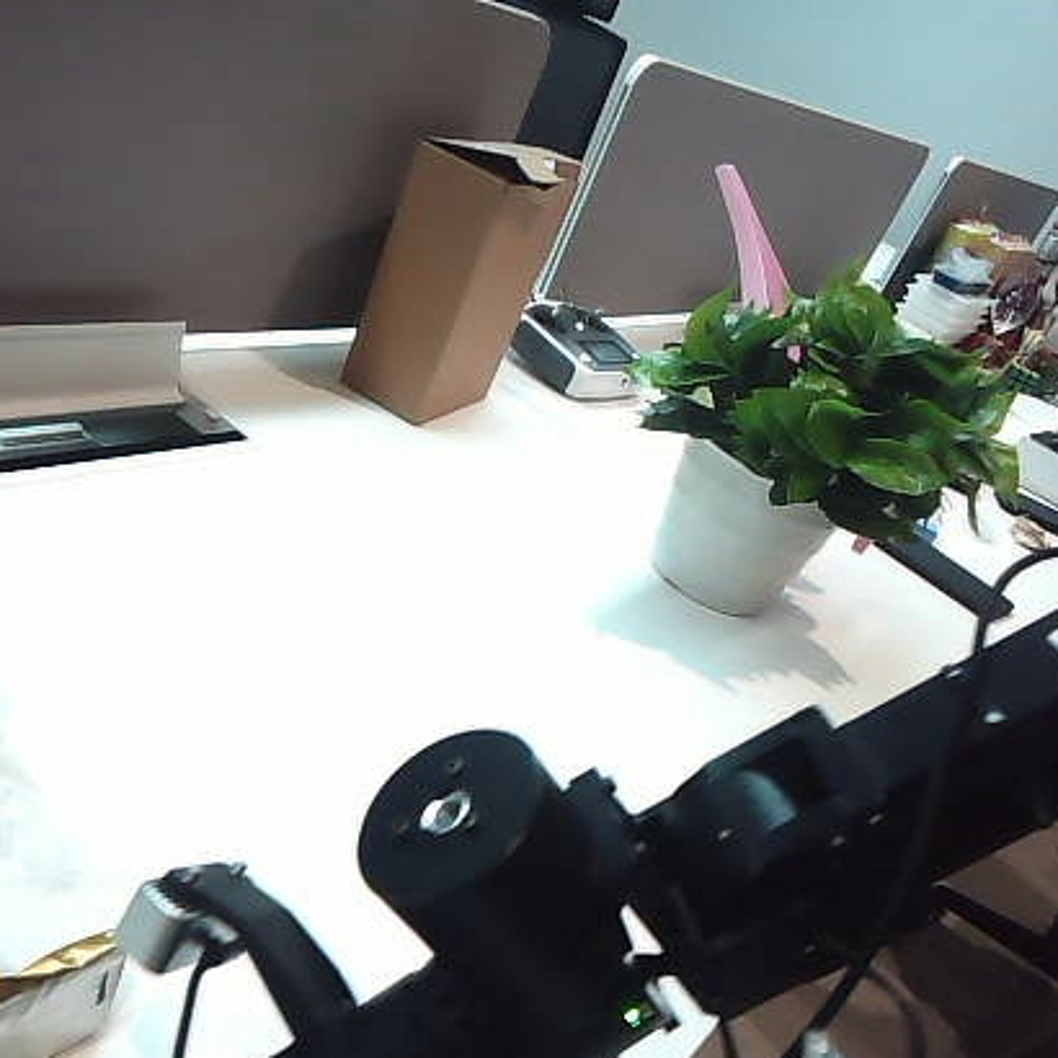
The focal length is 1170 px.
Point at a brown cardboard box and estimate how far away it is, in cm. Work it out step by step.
Location: (481, 205)
Edge pixels: (411, 421), (503, 145)
Size in pixels = √((503 - 411)² + (421 - 145)²) = 291 px
Physical size ≈ 25.9 cm
Depth = focal length · physical size / size in pixels = 1170 · 25.9 / 291 = 104.1 cm
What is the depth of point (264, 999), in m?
0.516
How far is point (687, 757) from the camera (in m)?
0.813
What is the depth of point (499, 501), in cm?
105.2
